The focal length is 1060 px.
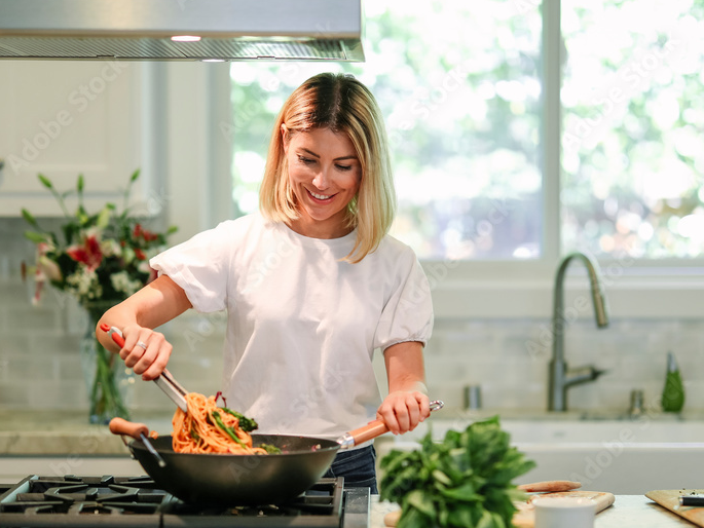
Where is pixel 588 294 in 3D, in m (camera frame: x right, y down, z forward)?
(0.77, 0.10, 3.43)

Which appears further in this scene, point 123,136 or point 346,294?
point 123,136

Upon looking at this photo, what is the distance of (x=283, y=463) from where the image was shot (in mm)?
1632

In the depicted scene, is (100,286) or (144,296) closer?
(144,296)

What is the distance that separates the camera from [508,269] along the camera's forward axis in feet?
11.6

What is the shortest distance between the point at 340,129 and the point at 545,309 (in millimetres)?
1479

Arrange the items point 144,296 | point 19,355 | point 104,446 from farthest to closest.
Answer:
point 19,355
point 104,446
point 144,296

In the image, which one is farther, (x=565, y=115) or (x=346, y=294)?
(x=565, y=115)

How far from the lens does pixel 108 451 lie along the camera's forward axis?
2.92m

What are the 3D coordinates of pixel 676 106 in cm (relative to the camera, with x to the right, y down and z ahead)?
(108, -52, 354)

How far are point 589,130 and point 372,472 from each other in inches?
67.1

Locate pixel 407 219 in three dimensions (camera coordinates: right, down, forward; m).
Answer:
(0.19, -0.15, 3.56)

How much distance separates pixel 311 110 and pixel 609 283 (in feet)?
5.34

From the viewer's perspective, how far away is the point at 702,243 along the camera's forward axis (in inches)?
140

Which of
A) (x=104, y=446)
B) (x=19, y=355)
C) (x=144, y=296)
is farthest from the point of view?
(x=19, y=355)

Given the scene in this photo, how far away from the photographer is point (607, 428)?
3226mm

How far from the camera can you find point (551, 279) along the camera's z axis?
352 centimetres

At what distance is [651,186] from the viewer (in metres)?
3.55

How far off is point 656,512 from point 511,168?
1.85 meters

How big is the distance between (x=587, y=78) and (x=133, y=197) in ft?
5.07

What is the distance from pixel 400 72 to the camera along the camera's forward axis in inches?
139

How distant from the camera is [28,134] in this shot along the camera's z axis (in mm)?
3103

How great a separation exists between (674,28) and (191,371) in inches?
77.1
